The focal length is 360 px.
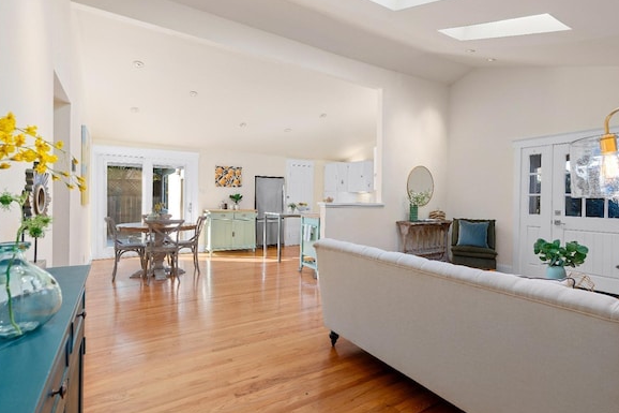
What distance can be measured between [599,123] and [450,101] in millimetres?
2336

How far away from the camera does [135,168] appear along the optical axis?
23.3ft

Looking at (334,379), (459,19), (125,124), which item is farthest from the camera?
(125,124)

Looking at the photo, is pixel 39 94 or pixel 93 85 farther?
pixel 93 85

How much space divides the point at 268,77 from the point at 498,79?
3731 millimetres

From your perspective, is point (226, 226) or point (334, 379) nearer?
point (334, 379)

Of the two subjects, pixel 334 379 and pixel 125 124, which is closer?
pixel 334 379

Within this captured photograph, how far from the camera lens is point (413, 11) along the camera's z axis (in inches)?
145

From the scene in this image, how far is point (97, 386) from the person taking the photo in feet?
7.35

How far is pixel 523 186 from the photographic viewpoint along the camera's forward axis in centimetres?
574

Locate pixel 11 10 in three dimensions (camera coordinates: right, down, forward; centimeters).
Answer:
(-121, -80, 145)

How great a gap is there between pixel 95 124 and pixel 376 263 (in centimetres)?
603

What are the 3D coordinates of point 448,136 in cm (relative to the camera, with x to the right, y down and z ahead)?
(253, -127, 670)

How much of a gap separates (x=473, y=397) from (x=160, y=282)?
416 cm

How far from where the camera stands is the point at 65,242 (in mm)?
3158

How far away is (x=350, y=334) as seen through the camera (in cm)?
271

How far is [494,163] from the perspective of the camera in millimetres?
6079

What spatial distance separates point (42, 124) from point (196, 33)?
8.09 feet

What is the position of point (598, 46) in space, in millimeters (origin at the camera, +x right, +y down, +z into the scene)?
(3097, -1715, 3979)

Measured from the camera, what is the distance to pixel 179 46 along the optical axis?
15.4 ft

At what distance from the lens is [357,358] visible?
271 centimetres

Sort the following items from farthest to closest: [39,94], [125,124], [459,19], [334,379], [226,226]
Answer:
[226,226]
[125,124]
[459,19]
[334,379]
[39,94]

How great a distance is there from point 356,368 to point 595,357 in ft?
4.95
